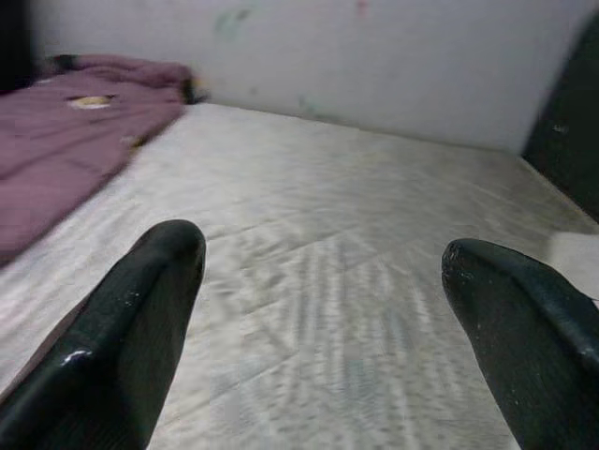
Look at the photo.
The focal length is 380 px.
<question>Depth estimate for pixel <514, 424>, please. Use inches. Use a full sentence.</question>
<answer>Looking through the camera, pixel <514, 424> is about 2.9 inches away.</answer>
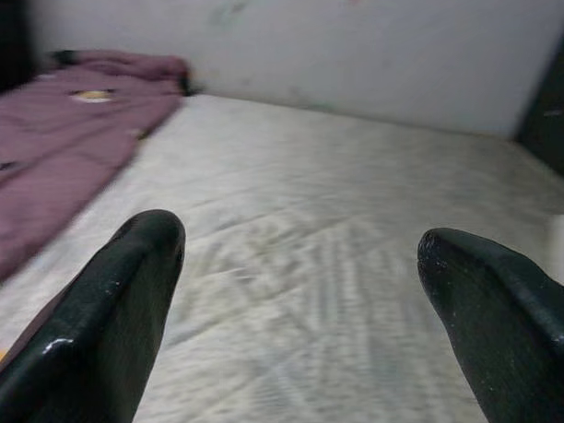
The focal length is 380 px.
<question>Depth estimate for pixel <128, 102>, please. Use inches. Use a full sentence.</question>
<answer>Looking through the camera, pixel <128, 102> is about 41.2 inches away.</answer>
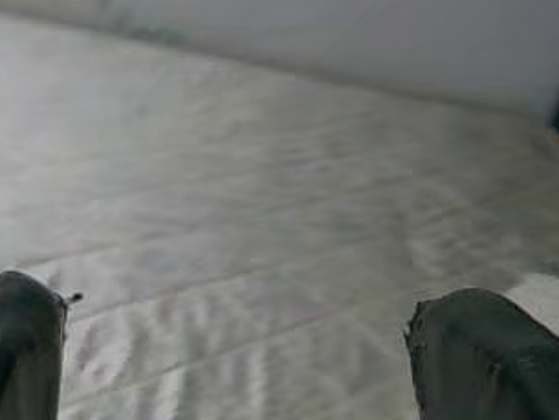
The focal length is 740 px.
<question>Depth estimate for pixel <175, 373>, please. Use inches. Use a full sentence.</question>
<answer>Looking through the camera, pixel <175, 373> is about 23.8 inches away.</answer>
